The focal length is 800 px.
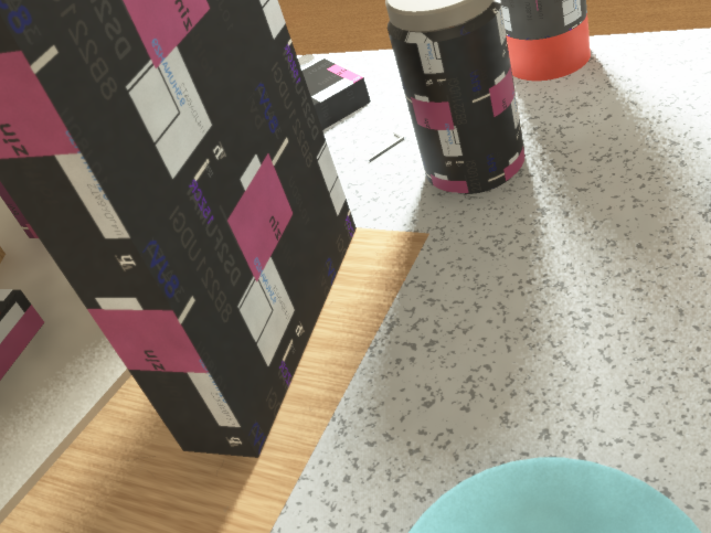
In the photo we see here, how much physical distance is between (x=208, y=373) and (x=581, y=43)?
1.479 ft

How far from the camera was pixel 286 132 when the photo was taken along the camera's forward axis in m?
0.50

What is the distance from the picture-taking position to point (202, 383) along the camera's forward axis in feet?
1.41

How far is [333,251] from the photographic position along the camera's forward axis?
0.57 m

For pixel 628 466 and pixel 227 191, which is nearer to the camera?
pixel 628 466

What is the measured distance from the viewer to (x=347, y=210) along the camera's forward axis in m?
0.59

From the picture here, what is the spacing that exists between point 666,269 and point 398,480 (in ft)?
0.70

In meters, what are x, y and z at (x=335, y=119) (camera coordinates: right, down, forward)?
(-0.019, -0.135, 0.732)

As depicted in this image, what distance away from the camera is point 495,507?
0.39m

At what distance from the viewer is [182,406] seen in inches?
17.74

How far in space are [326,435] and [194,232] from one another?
0.476ft

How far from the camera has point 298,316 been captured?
0.52 m

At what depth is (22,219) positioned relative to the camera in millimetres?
691

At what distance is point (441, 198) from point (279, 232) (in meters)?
0.16

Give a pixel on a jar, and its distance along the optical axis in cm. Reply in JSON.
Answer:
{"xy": [457, 77], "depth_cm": 52.9}

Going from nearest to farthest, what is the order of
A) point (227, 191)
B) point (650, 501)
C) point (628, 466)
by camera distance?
point (650, 501), point (628, 466), point (227, 191)

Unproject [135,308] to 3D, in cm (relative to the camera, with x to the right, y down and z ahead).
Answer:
(-10.8, 2.0, 39.8)
